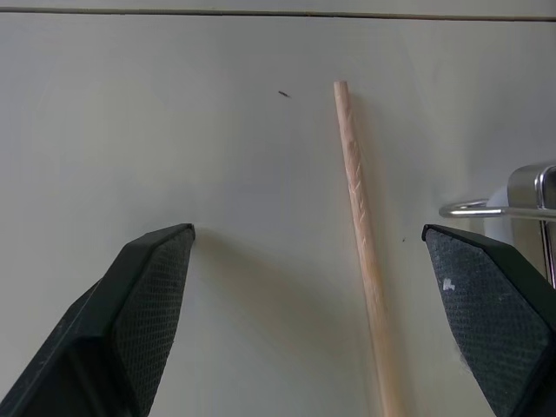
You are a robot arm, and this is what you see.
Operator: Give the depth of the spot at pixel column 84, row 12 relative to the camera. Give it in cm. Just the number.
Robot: 10.9
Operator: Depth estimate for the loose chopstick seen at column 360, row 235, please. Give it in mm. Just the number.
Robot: 121
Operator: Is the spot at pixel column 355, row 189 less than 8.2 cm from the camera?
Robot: No.
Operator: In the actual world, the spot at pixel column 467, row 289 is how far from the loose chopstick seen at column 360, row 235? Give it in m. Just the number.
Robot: 0.045
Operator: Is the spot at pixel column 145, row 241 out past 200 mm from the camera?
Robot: No.
